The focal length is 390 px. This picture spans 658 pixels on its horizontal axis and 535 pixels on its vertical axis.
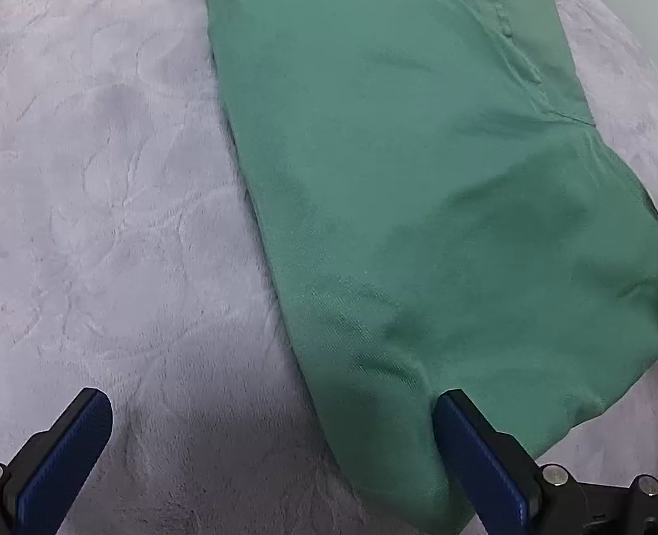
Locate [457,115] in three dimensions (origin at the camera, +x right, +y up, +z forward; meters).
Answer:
(0.056, 0.063, 0.148)

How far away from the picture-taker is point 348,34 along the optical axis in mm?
144

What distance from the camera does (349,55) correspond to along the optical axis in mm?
142

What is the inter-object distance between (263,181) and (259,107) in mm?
31

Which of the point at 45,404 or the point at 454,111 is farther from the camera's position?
the point at 454,111

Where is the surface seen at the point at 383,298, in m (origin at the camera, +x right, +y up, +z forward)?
(0.017, -0.010, 0.122)

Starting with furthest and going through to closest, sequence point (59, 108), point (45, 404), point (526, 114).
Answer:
point (526, 114)
point (59, 108)
point (45, 404)

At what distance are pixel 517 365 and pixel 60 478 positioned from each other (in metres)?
0.148

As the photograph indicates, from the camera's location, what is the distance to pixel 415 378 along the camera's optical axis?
115 millimetres

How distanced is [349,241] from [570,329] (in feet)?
0.332

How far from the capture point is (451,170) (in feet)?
0.457

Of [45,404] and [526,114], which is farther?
[526,114]

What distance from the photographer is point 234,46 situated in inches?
5.73

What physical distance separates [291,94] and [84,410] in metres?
0.129

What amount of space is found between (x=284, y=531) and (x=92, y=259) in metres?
0.124

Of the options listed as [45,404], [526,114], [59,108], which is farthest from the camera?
[526,114]

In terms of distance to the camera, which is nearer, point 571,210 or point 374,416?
point 374,416

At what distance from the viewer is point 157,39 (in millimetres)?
156

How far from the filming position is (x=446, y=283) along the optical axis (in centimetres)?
13.0

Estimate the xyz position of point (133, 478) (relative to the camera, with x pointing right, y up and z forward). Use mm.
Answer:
(-67, -76, 111)

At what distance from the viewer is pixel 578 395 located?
12.8 centimetres

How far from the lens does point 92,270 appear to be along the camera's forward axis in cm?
12.3

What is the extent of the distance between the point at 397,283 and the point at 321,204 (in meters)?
0.036
